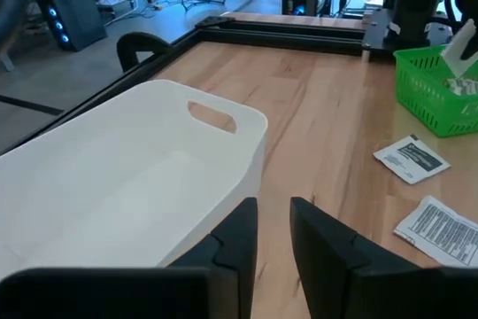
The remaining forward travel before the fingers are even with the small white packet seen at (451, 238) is 9 centimeters.
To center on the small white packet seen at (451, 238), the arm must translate right.
